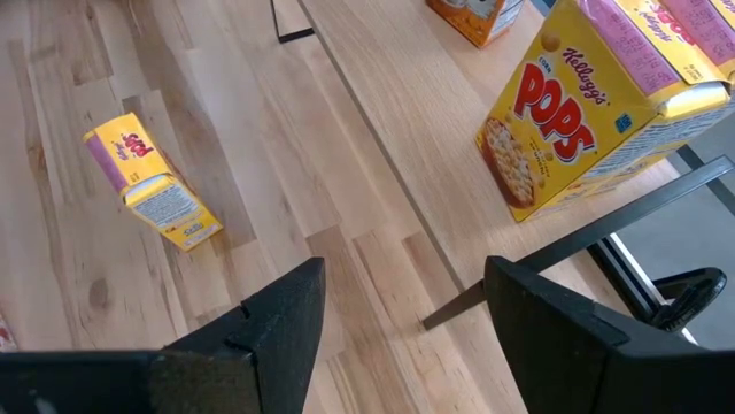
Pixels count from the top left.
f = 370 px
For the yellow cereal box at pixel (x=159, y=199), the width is 4.0cm.
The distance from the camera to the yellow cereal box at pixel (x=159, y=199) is 28.0cm.
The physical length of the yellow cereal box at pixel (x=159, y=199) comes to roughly 13.6cm.
